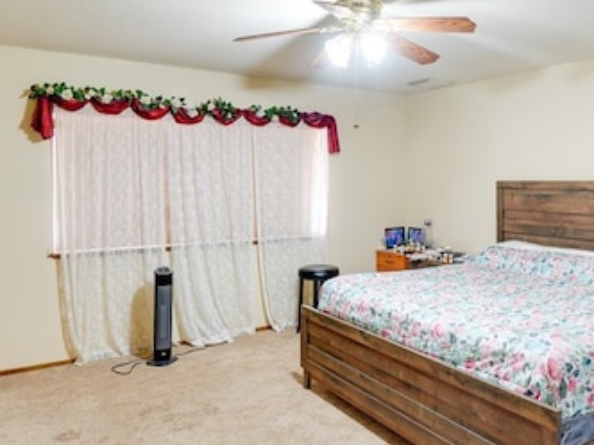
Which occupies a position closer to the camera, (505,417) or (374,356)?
(505,417)

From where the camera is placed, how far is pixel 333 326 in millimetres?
3366

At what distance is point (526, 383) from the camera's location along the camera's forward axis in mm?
2102

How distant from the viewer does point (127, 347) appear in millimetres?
4582

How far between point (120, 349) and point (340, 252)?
2.25m

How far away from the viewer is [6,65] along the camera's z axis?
408 cm

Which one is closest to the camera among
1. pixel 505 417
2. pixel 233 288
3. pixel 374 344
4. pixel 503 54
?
pixel 505 417

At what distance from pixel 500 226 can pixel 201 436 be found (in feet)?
10.1

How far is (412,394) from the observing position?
8.90 feet

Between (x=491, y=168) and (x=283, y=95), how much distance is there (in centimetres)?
216

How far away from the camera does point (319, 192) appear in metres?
5.26

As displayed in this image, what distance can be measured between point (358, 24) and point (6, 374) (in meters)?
3.64

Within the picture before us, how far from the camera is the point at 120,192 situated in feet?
14.7

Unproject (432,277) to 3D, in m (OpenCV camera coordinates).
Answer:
(1.01, 0.40, 3.68)

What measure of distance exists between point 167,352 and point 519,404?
2.97 m

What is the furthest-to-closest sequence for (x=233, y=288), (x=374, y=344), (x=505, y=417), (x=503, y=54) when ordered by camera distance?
(x=233, y=288) → (x=503, y=54) → (x=374, y=344) → (x=505, y=417)

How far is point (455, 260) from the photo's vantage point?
15.8ft

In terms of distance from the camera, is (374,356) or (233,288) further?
(233,288)

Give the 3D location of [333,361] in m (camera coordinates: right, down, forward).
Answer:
(0.26, 0.89, 3.38)

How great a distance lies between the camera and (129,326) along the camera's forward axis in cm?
460

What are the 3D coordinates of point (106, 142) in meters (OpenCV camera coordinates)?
(-1.51, -0.68, 4.38)

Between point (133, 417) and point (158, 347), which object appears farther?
point (158, 347)

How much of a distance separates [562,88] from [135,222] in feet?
12.5
